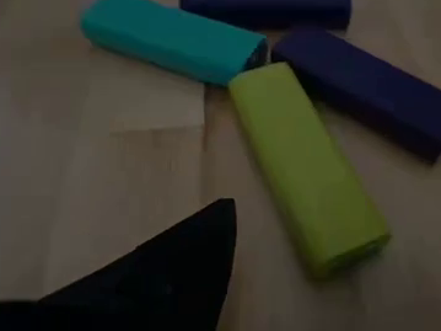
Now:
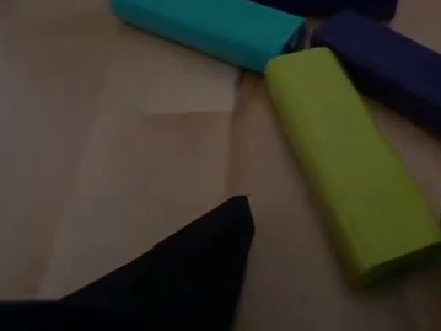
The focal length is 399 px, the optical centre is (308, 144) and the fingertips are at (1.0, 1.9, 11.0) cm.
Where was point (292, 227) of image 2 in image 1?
[259, 228]
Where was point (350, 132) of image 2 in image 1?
[304, 143]
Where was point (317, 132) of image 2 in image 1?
[274, 145]
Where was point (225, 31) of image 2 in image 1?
[191, 51]
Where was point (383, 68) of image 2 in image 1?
[335, 79]
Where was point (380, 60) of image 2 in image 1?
[332, 72]
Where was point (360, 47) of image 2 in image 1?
[316, 61]
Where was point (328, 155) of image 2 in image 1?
[284, 165]
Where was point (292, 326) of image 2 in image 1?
[261, 316]
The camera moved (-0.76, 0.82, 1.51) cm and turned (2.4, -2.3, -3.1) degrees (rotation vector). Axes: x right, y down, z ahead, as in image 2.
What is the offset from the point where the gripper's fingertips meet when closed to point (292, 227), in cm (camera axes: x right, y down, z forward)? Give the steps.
Match in image 1: (259, 228)
Lens distortion: small
Without the rotation = (259, 228) rotated by (-2.4, 2.3, 3.1) degrees = (270, 243)
Disparity in x = 270 − 292 = -22 px
Pixels from centre = 270 − 308 = -38 px
Depth = (focal length × move right − pixels from centre × move ahead) / disparity = (399 × (-0.76) − (-38) × 1.51) / (-22) = (-303.24 − (-57.38)) / (-22) = -245.86 / (-22) = 11.2 cm
Right of the camera = (x − centre x) × depth / focal length = (292 − 308) × 11.2 / 399 = -0.4 cm
Down from the camera = (y − centre y) × depth / focal length = (227 − 144) × 11.2 / 399 = 2.3 cm
Offset = (right, down, depth) − fingertips = (-0.4, 2.3, 11.2) − (1.0, 1.9, 11.0) = (-1.4, 0.4, 0.2) cm
Between the fingers? yes
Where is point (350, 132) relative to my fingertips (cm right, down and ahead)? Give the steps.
Match in image 1: (304, 143)
Lens distortion: small
Without the rotation = (304, 143) rotated by (-2.4, 2.3, 3.1) degrees = (320, 160)
Disparity in x = 320 − 350 = -30 px
Pixels from centre = 320 − 308 = 12 px
Depth = (focal length × move right − pixels from centre × move ahead) / disparity = (399 × (-0.76) − 12 × 1.51) / (-30) = (-303.24 − 18.12) / (-30) = -321.36 / (-30) = 10.7 cm
Right of the camera = (x − centre x) × depth / focal length = (350 − 308) × 10.7 / 399 = 1.1 cm
Down from the camera = (y − centre y) × depth / focal length = (132 − 144) × 10.7 / 399 = -0.3 cm
Offset = (right, down, depth) − fingertips = (1.1, -0.3, 10.7) − (1.0, 1.9, 11.0) = (0.1, -2.2, -0.3) cm
Between the fingers? no
